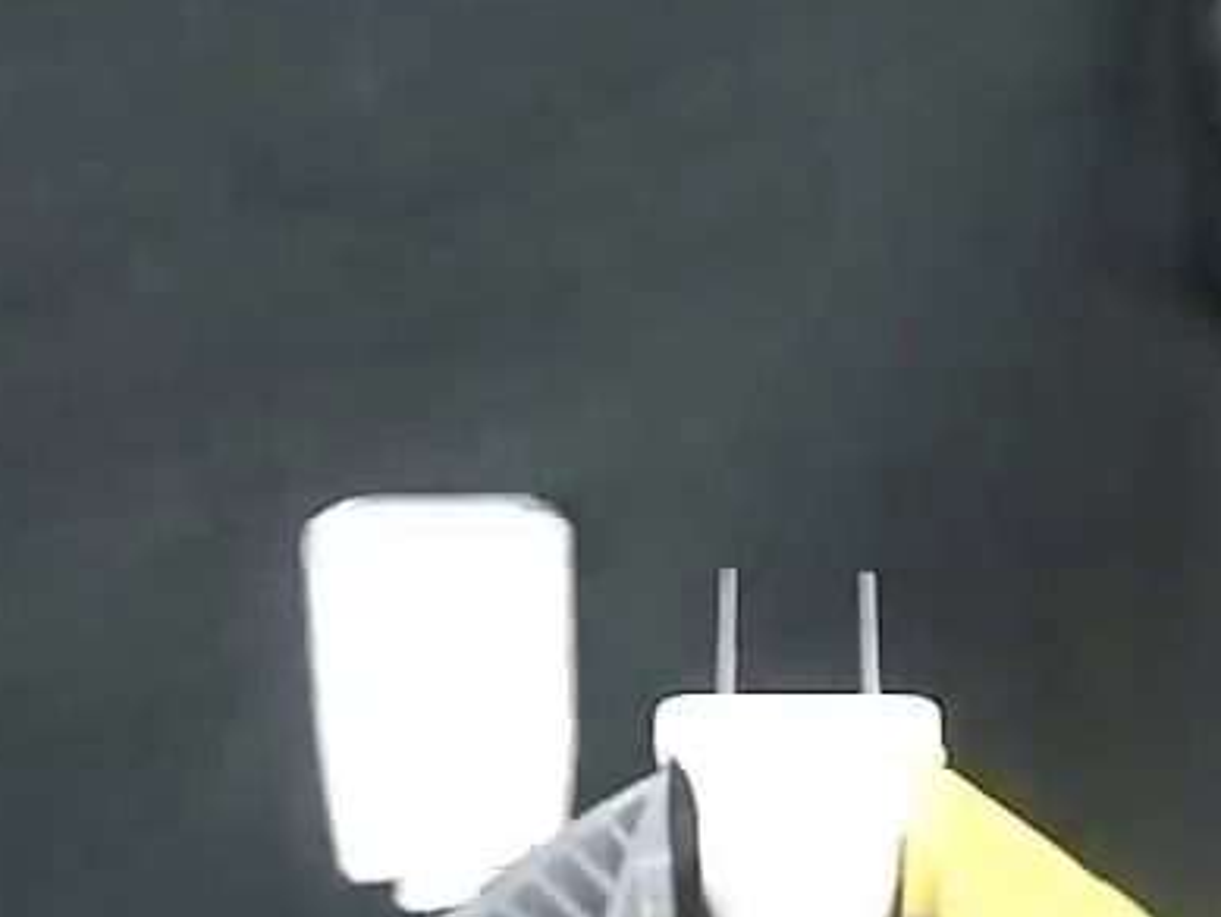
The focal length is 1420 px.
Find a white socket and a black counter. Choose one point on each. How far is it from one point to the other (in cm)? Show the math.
White socket: at (441, 689), depth ≈ 19.6 cm
Black counter: at (145, 215), depth ≈ 18.5 cm
Offset across the image ≈ 7.1 cm
Depth offset = 19.6 − 18.5 = 1.1 cm
Straight-line distance = √(offset across the image² + depth offset²) = √(7.1² + 1.1²) = 7.2 cm
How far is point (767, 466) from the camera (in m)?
0.223
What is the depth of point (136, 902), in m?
0.200
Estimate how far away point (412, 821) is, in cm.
19.9
